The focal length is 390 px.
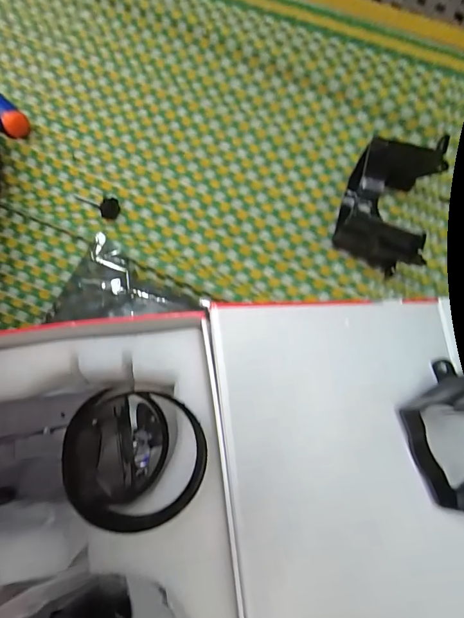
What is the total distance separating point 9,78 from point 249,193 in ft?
0.95

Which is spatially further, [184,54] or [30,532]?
[184,54]

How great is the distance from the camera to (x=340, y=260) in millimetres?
363

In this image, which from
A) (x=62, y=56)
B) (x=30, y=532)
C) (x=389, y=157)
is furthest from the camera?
(x=62, y=56)

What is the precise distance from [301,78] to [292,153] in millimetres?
77

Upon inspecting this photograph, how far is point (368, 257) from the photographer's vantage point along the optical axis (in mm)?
354

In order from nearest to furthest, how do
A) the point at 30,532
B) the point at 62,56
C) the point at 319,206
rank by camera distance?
the point at 30,532, the point at 319,206, the point at 62,56

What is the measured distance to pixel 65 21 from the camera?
0.42 metres

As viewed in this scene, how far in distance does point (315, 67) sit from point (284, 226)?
0.16m

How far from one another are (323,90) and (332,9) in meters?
0.10

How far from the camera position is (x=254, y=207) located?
14.80 inches

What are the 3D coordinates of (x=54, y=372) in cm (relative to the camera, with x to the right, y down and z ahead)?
(-12.7, 4.6, 27.7)

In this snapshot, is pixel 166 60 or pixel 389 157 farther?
pixel 166 60

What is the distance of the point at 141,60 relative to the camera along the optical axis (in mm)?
410

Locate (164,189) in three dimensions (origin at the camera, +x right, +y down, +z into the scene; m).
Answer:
(-0.066, -0.117, 0.382)

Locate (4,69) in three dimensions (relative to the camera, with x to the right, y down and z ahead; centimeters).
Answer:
(-24.3, -25.7, 41.5)

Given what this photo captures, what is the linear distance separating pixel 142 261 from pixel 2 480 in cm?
19.5

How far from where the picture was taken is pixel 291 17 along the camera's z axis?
0.42 m

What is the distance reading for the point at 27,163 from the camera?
0.39m

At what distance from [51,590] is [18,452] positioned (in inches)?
4.14

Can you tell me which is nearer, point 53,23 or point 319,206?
point 319,206

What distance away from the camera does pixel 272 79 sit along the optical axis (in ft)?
1.29

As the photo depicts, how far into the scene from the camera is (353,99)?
38.2cm
